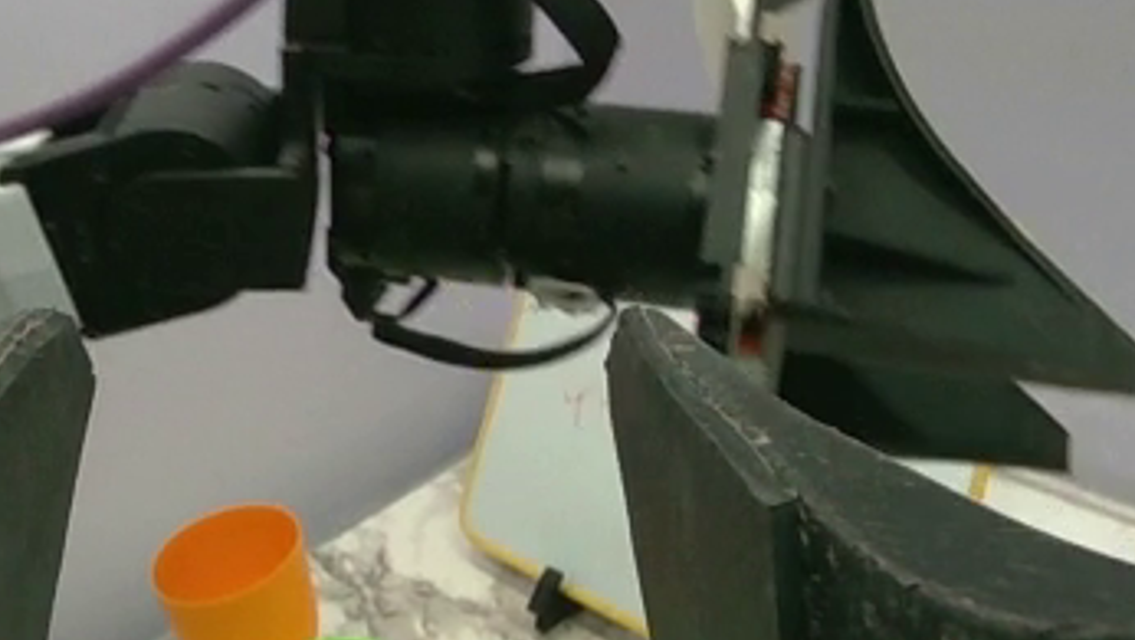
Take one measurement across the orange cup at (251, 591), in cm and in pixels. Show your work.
Real size ≈ 7.7 cm
Edges: (171, 627), (309, 566)
Size in the image = √((309 − 171)² + (627 − 566)²) = 151 px
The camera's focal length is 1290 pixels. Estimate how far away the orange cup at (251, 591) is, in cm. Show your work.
Depth = focal length × real size ÷ size in the image = 1290 × 7.7 ÷ 151 = 65.8 cm
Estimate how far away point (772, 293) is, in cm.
29.5
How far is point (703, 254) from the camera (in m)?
0.317
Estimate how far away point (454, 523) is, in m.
0.941
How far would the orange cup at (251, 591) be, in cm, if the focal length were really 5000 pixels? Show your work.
Depth = focal length × real size ÷ size in the image = 5000 × 7.7 ÷ 151 = 255.0 cm
